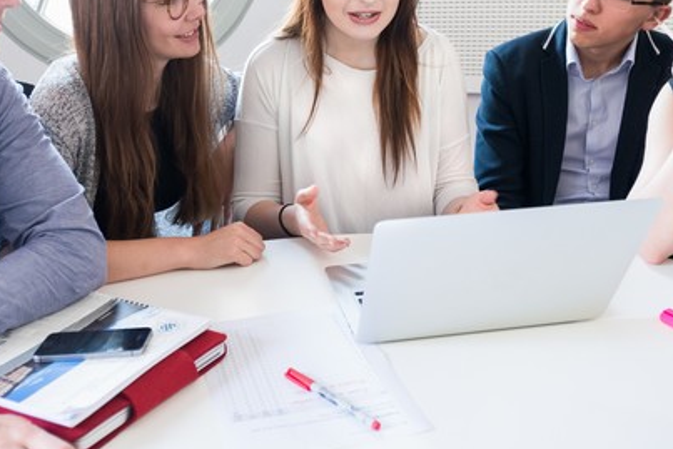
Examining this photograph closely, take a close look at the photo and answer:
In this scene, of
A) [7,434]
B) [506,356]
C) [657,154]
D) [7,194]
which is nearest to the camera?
[7,434]

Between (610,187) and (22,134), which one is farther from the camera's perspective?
(610,187)

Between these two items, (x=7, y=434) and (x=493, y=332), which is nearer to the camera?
(x=7, y=434)

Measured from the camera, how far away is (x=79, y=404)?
0.84m

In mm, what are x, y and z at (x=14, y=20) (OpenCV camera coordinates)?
(-1385, -875, 2951)

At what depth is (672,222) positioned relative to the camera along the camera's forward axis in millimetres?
1371

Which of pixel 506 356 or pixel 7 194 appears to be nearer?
pixel 506 356

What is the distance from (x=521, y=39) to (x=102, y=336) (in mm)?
1592

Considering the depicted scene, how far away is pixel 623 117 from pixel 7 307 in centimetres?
169

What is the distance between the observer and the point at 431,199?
1863mm

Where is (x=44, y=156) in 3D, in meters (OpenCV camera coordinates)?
(-0.53, -0.12, 1.26)

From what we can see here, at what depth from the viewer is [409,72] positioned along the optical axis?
177 cm

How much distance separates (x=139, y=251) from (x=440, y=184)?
2.82 feet

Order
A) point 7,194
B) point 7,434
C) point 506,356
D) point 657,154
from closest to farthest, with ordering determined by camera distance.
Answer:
point 7,434
point 506,356
point 7,194
point 657,154

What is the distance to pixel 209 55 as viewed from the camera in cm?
185

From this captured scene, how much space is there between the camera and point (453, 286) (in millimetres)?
1018

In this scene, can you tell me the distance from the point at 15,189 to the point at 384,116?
890 millimetres

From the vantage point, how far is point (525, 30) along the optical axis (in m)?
3.05

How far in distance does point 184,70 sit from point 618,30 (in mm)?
1199

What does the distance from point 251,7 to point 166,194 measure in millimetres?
1598

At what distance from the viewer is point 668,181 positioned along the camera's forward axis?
1436 millimetres

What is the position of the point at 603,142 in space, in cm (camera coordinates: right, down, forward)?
(77, -24, 208)

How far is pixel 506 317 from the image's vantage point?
1091mm
